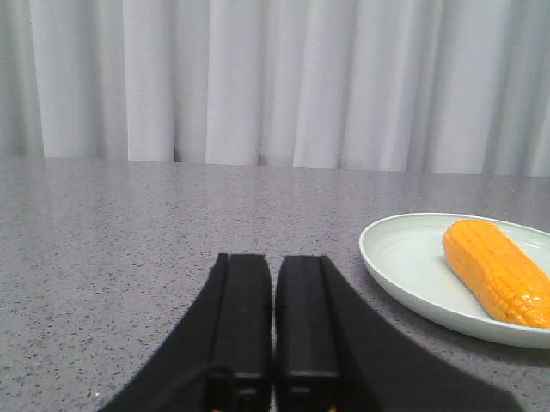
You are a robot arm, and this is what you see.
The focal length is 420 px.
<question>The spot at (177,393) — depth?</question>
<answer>6.3 cm</answer>
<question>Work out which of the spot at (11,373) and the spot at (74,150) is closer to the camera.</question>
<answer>the spot at (11,373)</answer>
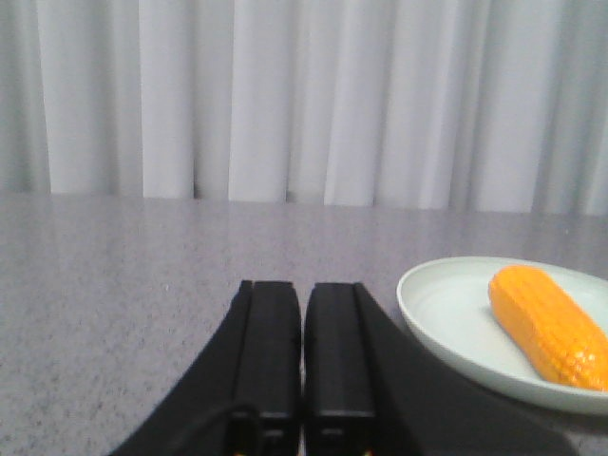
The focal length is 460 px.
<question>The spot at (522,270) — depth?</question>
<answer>36.0 cm</answer>
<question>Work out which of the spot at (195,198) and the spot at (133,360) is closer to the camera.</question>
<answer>the spot at (133,360)</answer>
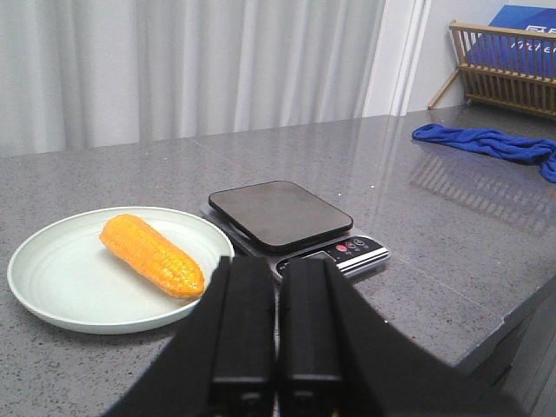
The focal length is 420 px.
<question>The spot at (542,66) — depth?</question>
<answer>120.4 cm</answer>
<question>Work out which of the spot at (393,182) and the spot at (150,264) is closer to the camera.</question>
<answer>the spot at (150,264)</answer>
